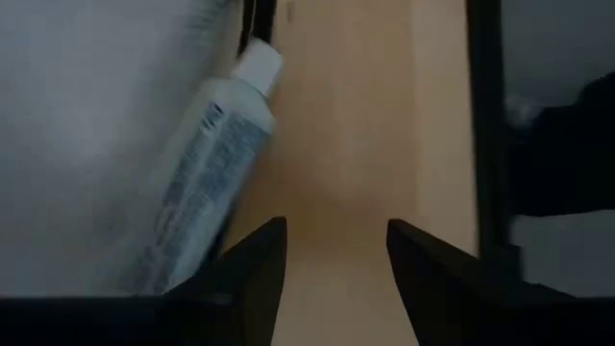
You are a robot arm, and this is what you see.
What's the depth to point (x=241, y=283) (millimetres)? 61 mm
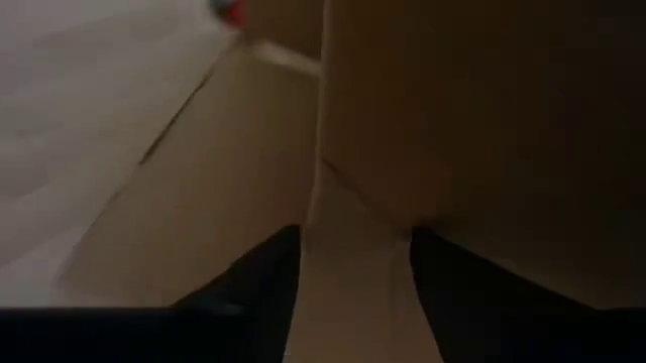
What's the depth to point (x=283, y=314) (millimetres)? 82 mm
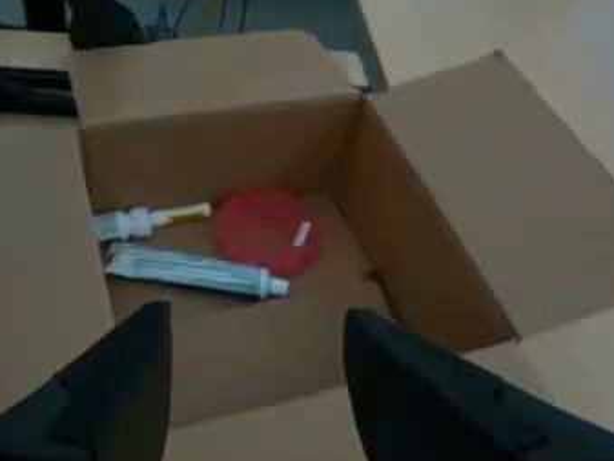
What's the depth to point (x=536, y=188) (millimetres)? 603 mm
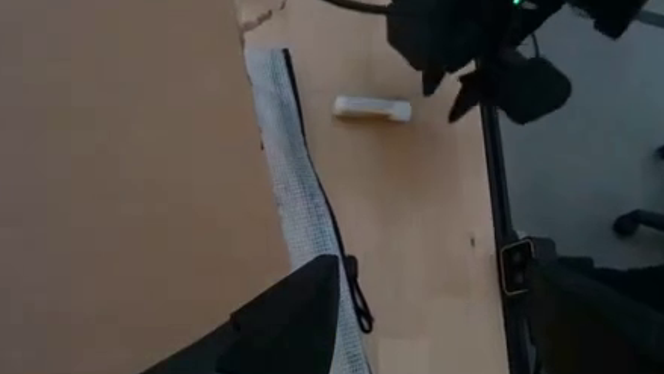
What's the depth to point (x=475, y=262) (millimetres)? 455 mm
